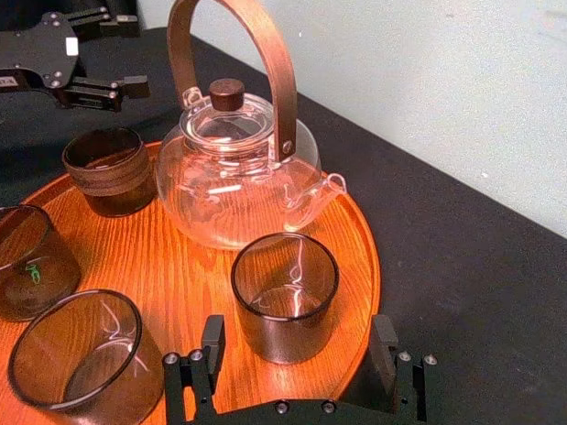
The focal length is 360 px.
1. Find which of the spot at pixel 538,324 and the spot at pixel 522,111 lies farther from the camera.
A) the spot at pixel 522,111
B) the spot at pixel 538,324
A
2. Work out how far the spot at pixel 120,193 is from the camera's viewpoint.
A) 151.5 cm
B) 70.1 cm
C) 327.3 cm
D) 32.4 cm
D
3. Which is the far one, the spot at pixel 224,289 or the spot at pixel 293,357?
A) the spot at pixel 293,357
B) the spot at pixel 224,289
B
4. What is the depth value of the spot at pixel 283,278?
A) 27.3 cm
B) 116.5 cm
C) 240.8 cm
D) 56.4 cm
A
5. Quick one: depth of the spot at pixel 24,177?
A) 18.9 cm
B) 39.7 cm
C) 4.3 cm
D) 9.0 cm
B
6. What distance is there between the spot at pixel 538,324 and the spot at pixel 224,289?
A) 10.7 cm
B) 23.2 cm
B
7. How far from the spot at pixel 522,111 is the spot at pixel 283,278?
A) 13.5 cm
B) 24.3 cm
B
